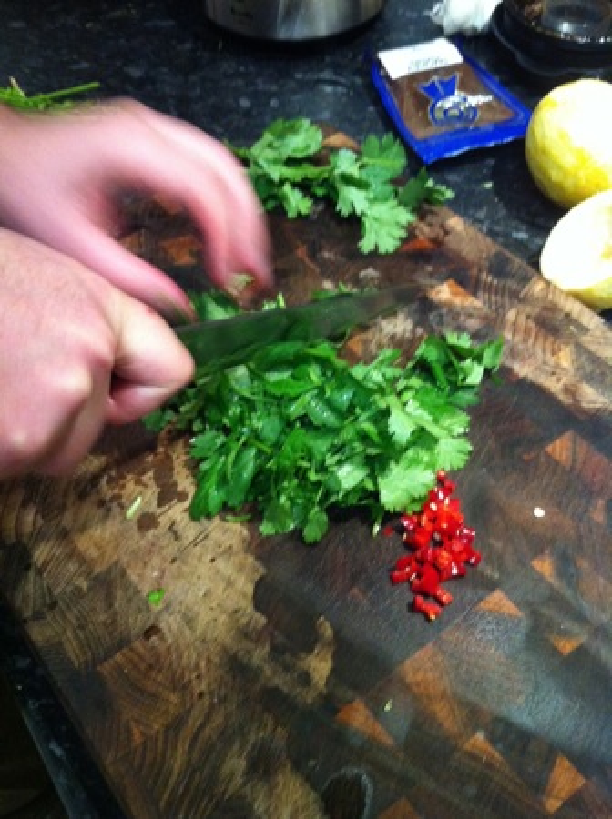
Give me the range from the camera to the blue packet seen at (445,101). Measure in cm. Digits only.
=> 90.6
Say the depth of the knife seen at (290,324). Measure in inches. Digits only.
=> 28.0
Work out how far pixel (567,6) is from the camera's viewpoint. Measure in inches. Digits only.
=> 36.4
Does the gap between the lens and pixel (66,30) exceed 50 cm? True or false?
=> true
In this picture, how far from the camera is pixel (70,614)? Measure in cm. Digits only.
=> 64.4
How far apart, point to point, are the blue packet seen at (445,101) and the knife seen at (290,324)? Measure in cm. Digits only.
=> 28.6
